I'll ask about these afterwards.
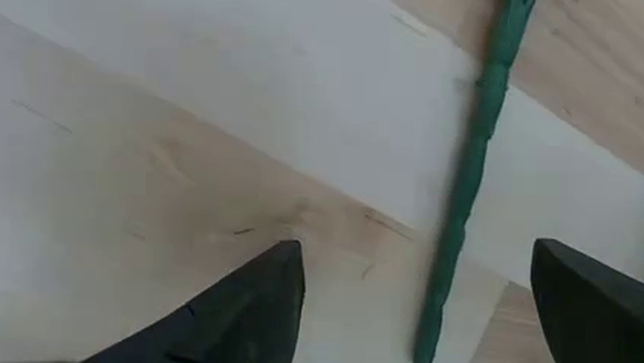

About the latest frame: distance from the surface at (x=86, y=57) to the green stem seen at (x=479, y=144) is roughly 8.7 centimetres
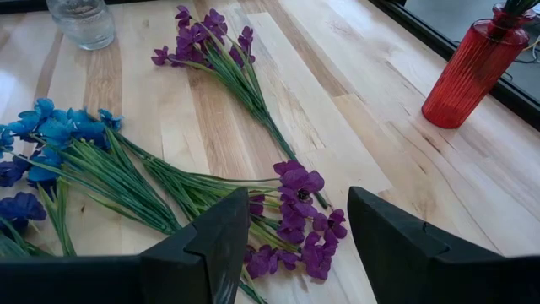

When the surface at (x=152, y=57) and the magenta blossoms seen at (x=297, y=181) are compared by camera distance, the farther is the surface at (x=152, y=57).
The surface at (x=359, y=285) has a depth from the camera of 21.7 centimetres.
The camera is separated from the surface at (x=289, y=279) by 21.7 centimetres.
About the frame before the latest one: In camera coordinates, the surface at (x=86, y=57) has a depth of 9.9 centimetres.
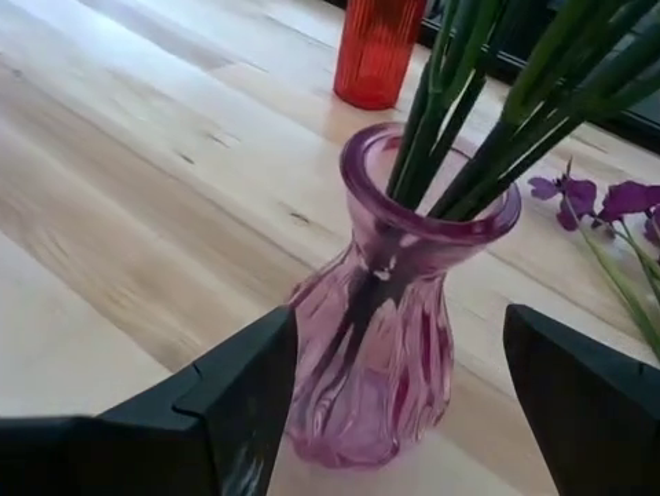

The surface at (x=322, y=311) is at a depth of 12.6 centimetres.
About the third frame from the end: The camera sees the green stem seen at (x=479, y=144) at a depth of 11.8 centimetres.
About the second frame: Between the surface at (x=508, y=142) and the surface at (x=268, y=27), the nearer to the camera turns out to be the surface at (x=508, y=142).
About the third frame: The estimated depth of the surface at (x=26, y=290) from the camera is 18.5 centimetres.
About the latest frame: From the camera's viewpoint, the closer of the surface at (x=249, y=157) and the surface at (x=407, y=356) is the surface at (x=407, y=356).
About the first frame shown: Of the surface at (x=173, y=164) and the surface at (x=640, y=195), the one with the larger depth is the surface at (x=640, y=195).
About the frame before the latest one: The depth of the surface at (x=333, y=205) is 26.4 centimetres.
